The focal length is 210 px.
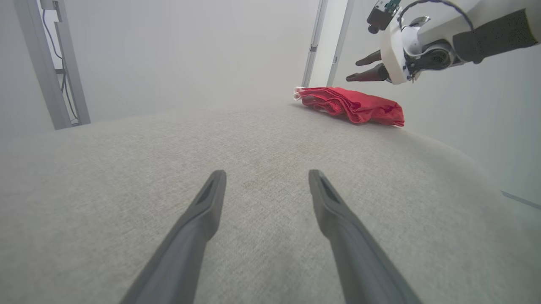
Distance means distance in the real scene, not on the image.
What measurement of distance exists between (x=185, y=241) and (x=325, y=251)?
0.305ft

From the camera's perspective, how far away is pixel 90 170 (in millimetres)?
161

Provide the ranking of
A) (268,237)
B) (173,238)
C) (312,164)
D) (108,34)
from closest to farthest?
1. (173,238)
2. (268,237)
3. (312,164)
4. (108,34)

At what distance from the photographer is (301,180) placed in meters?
0.186

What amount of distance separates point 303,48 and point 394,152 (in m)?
0.856

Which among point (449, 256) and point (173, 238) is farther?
point (449, 256)

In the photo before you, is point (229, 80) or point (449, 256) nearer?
point (449, 256)

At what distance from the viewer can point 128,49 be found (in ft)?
1.566

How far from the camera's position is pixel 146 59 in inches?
20.26

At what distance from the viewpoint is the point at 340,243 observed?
0.226 ft

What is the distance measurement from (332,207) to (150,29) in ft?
1.988

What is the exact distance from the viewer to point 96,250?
0.343 ft

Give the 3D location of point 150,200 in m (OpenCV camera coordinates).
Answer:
(-0.080, 0.037, 0.140)

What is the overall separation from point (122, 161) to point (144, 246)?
0.097 metres

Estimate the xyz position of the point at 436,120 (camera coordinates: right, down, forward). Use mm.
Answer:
(649, -101, 797)

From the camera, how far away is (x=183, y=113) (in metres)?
0.308

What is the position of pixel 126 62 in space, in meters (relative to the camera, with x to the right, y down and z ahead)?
(-0.339, -0.201, 0.485)

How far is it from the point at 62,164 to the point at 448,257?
0.298 meters

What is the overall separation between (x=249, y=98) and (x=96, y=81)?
500 mm

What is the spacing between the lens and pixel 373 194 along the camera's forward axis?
0.603 feet

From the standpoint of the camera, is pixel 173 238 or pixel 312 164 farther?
pixel 312 164

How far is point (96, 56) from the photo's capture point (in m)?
0.438

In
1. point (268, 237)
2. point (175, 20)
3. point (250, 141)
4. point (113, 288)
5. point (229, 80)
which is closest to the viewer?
point (113, 288)
